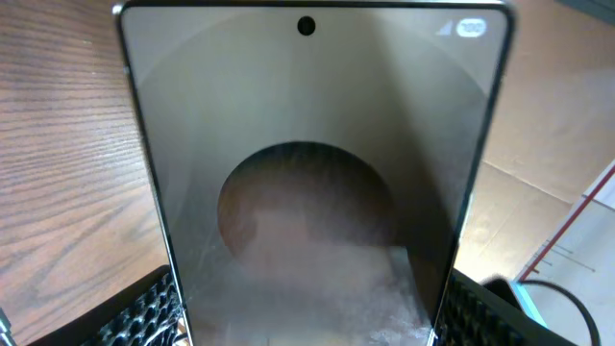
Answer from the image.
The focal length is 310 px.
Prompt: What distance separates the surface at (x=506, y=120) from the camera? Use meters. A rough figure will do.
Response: Depth: 0.83 meters.

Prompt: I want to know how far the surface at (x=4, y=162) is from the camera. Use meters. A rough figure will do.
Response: Looks like 0.14 meters.

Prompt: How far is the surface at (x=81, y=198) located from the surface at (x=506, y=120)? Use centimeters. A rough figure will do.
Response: roughly 94 centimeters

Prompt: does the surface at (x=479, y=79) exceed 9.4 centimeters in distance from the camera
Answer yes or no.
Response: No.

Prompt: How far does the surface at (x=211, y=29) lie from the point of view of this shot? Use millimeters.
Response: Around 61 millimeters.

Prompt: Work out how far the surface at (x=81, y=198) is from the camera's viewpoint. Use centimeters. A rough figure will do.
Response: Its depth is about 20 centimeters.

